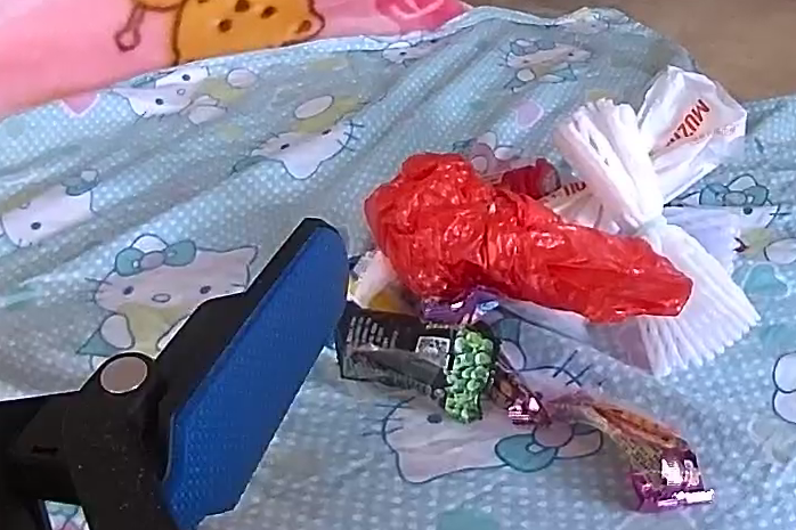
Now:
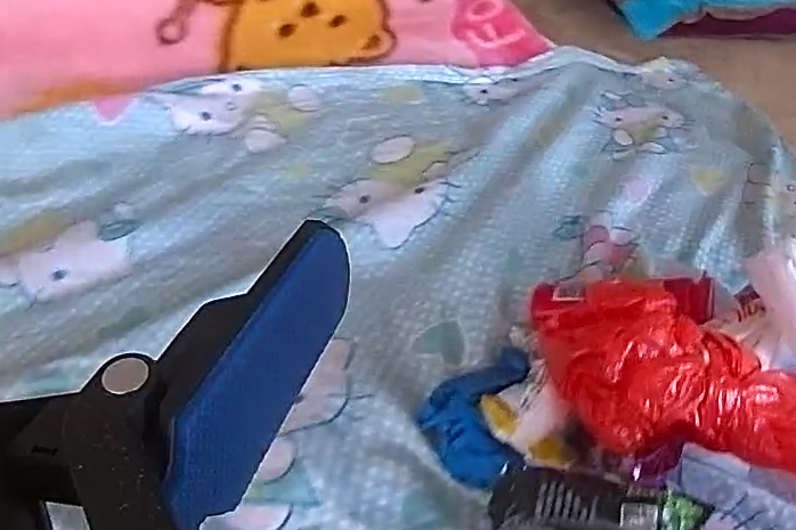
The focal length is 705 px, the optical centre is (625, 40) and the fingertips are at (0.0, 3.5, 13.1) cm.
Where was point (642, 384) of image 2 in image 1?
[428, 228]
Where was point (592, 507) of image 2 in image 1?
[392, 338]
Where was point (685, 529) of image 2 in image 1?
[482, 363]
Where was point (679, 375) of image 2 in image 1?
[458, 219]
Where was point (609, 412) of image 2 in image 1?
[405, 255]
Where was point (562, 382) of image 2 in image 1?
[380, 239]
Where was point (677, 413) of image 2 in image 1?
[459, 252]
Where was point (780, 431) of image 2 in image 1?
[558, 270]
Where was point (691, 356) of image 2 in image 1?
[474, 205]
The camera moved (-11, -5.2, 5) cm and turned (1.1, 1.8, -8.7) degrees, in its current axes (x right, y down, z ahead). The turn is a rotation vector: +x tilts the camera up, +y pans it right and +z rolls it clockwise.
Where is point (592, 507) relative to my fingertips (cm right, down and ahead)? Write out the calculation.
In image 1: (392, 338)
Lens distortion: too large to triangulate
Depth by eye: about 20.5 cm
Right of the camera: about -1.1 cm
Down from the camera: about 16.2 cm
Offset = (right, down, depth) - fingertips = (-1.1, 16.2, 20.5) - (0.0, 3.5, 13.1) = (-1.1, 12.7, 7.4) cm
Between the fingers? no
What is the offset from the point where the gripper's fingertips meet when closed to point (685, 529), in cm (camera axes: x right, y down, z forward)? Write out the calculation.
In image 1: (482, 363)
Lens distortion: too large to triangulate
Depth by eye: about 21.3 cm
Right of the camera: about 2.2 cm
Down from the camera: about 18.0 cm
Offset = (right, down, depth) - fingertips = (2.2, 18.0, 21.3) - (0.0, 3.5, 13.1) = (2.2, 14.5, 8.2) cm
Between the fingers? no
